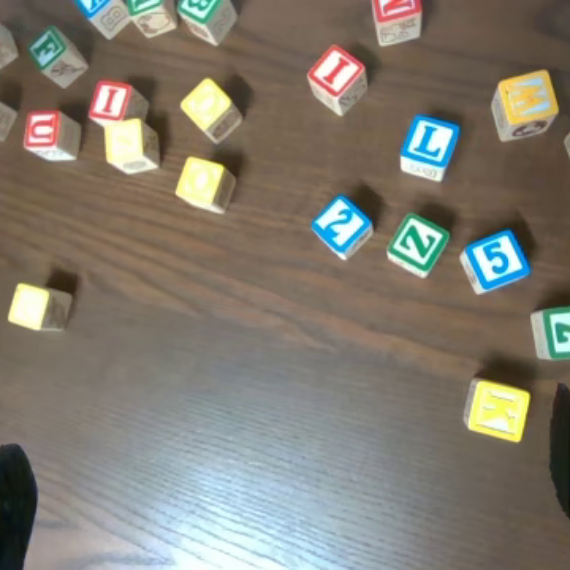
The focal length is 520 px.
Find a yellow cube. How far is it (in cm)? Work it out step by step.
Position in the image: (496, 409)
Edge pixels: (490, 434), (502, 385)
Size in pixels = √((502 − 490)² + (434 − 385)²) = 50 px
True size ≈ 3.0 cm
Distance from the camera = focal length × true size ÷ size in pixels = 520 × 3.0 ÷ 50 = 31.2 cm
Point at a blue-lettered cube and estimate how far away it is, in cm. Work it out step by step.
Position in the image: (433, 135)
Edge pixels: (419, 175), (438, 119)
Size in pixels = √((438 − 419)² + (175 − 119)²) = 59 px
True size ≈ 3.7 cm
Distance from the camera = focal length × true size ÷ size in pixels = 520 × 3.7 ÷ 59 = 32.6 cm
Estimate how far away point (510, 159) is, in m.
0.347
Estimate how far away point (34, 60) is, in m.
0.415
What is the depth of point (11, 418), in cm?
41.7
